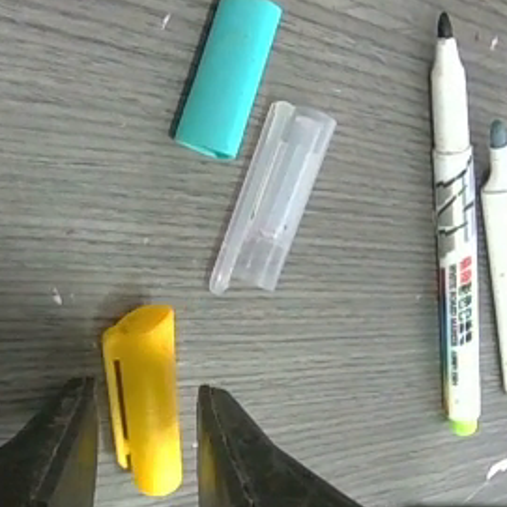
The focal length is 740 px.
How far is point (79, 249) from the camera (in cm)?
14.1
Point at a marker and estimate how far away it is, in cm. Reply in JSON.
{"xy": [455, 191], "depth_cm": 19.7}
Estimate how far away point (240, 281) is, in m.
0.169
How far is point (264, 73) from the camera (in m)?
0.155
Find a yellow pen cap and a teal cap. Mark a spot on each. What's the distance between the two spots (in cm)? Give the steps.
Yellow pen cap: at (139, 345), depth ~ 14.4 cm
Teal cap: at (217, 107), depth ~ 14.0 cm
Offset across the image ~ 4.8 cm
Depth offset = 14.4 - 14.0 = 0.4 cm
Straight-line distance = sqrt(offset across the image**2 + depth offset**2) = sqrt(4.8**2 + 0.4**2) = 4.8 cm
